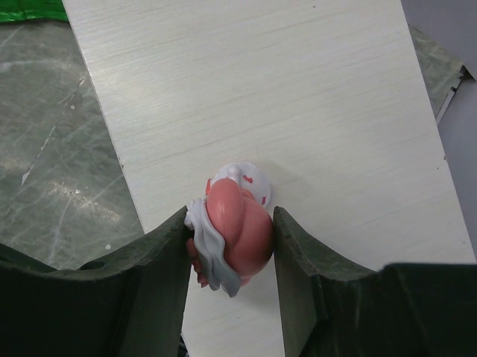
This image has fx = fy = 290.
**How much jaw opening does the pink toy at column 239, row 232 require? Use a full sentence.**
The physical width of the pink toy at column 239, row 232 comes out to 34mm.

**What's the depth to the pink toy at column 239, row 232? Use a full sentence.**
The distance between the lens and the pink toy at column 239, row 232 is 123mm.

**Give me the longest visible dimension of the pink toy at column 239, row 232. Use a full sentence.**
At full length, the pink toy at column 239, row 232 measures close to 64mm.

